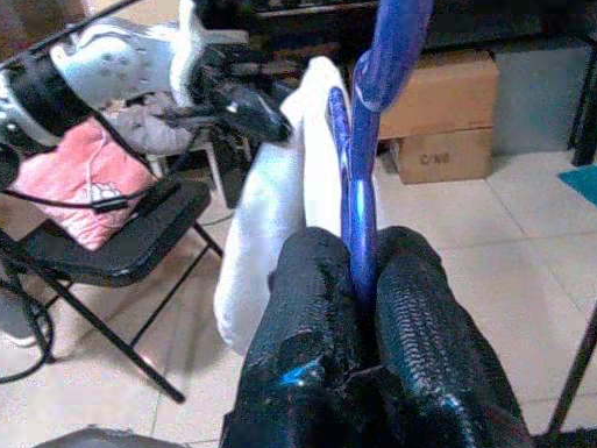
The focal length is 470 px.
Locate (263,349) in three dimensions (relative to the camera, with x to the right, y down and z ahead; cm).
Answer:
(-0.5, 1.7, 6.3)

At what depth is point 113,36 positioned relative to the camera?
1.065ft

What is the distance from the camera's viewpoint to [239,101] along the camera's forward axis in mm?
267

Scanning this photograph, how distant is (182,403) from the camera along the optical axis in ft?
3.497

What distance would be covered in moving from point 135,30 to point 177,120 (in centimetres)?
8.9

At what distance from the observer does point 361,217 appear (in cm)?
8.0

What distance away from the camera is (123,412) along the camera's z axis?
1.066 meters

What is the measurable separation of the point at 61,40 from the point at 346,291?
13.82 inches

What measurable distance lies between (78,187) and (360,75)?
101.6 centimetres

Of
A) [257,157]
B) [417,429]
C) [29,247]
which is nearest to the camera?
[417,429]

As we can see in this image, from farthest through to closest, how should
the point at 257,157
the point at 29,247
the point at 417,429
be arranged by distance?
the point at 29,247 → the point at 257,157 → the point at 417,429

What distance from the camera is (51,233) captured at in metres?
1.041

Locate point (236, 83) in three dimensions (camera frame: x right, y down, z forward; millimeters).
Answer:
(-37, -86, 285)

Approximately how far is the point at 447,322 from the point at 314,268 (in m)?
0.022

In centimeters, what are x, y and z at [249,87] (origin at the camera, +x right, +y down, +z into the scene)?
(-2.9, -8.1, 27.8)

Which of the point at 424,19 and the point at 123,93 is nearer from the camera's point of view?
the point at 424,19

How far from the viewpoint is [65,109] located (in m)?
0.348

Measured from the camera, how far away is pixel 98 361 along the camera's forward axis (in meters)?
1.185

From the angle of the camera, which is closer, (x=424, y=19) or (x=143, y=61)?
(x=424, y=19)

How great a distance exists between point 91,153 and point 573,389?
1.011 m

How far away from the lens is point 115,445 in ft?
1.008

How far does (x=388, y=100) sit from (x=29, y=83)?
0.339 meters
